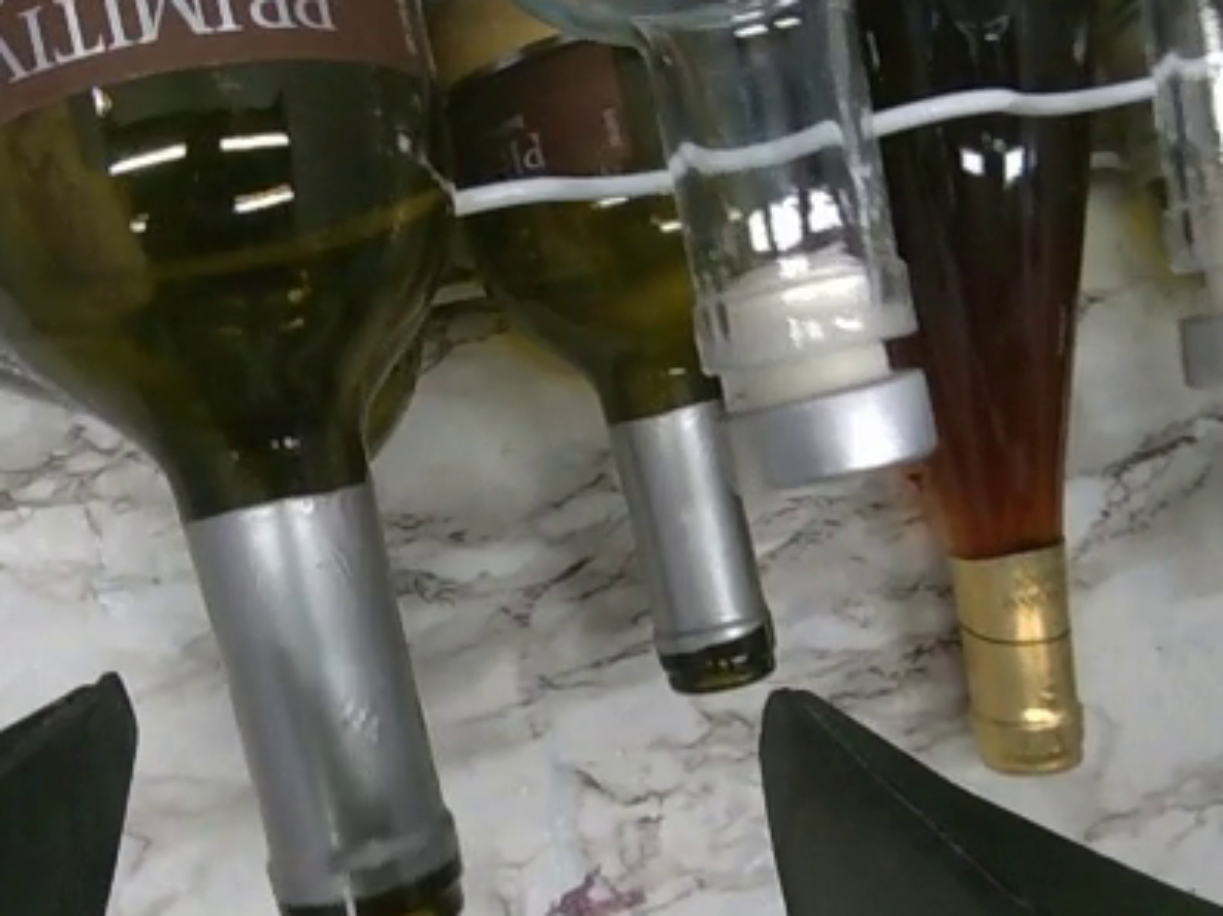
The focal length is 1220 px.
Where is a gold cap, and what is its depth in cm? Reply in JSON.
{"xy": [1017, 626], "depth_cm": 31.7}
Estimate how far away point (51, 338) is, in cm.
16.1
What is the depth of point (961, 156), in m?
0.286
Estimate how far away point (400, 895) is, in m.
0.176
